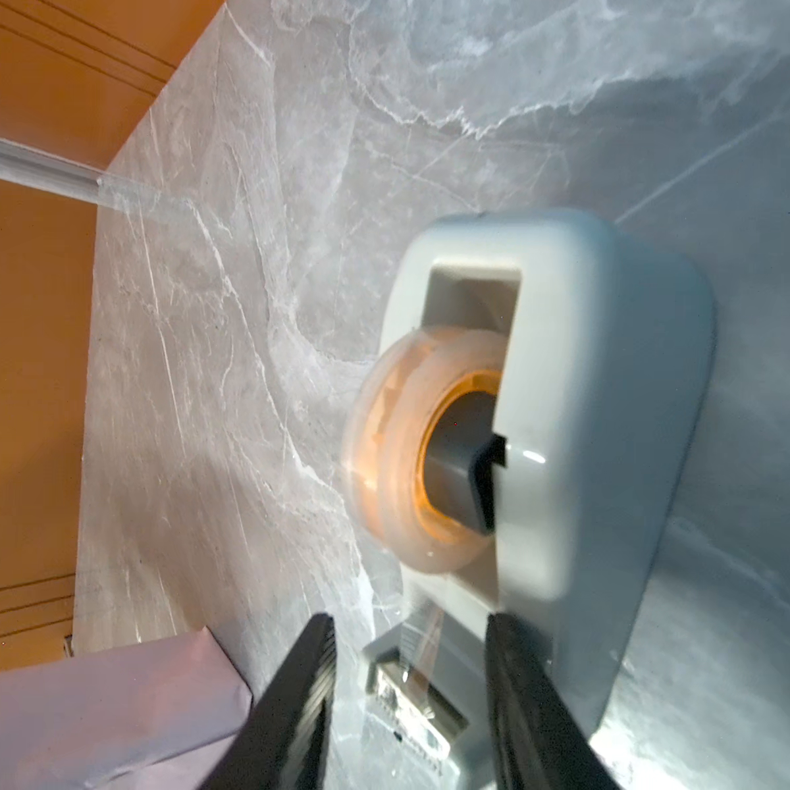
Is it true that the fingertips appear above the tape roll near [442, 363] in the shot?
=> No
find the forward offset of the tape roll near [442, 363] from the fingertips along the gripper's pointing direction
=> Approx. 0.6 inches
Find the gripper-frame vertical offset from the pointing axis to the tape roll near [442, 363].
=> 2.1 inches up
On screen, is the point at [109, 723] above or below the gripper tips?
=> Below
